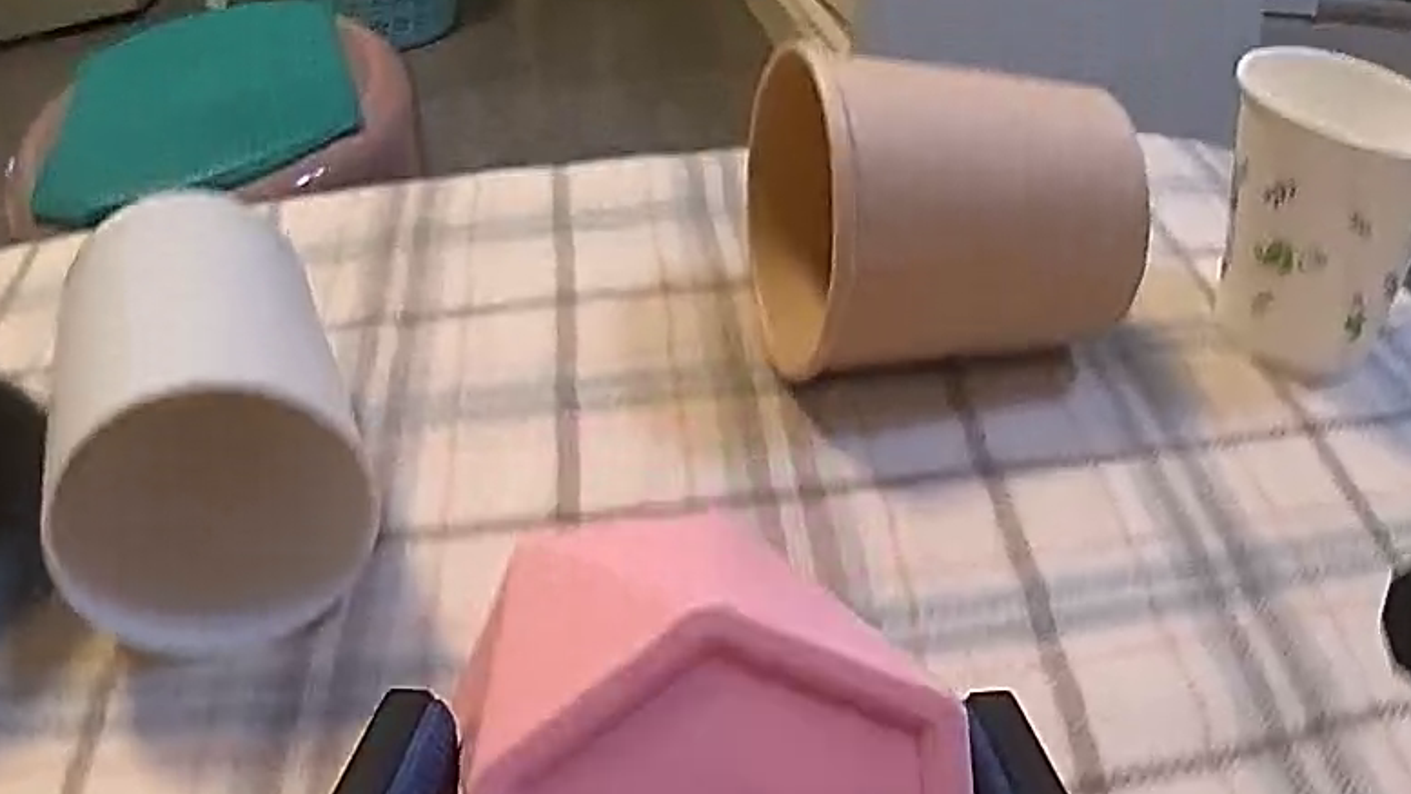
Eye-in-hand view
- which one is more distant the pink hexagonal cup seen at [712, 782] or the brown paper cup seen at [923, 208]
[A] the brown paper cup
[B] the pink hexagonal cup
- A
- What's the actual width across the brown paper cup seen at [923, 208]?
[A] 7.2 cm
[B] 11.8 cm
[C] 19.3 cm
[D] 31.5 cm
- A
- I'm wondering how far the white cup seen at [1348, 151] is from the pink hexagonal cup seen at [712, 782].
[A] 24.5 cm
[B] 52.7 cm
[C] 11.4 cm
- A
